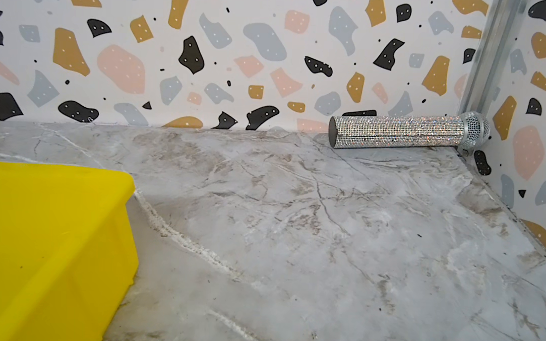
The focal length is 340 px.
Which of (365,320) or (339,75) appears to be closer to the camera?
(365,320)

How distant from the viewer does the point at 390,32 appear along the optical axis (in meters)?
0.457

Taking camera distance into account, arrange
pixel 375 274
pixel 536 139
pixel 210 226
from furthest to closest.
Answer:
pixel 536 139
pixel 210 226
pixel 375 274

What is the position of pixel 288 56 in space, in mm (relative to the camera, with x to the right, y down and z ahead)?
(24, -146, 474)

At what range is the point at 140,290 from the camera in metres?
0.259

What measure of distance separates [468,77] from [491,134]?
0.087 meters

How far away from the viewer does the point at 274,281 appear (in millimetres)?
264

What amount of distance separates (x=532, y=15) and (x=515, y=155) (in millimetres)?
166

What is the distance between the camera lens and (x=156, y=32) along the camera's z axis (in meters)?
0.464

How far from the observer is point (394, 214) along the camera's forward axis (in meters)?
0.333

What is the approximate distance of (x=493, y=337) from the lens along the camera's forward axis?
21.9 centimetres

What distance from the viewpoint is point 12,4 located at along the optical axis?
1.486 feet

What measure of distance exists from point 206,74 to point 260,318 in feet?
1.122

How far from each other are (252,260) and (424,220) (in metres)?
0.175

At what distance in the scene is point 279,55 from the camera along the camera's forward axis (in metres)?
0.475

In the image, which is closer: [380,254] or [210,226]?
[380,254]

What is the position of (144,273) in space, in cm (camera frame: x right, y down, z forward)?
(-9.5, 7.5, 27.2)

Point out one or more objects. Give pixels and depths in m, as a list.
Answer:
- glittery silver cylinder [406,131]: 0.432 m
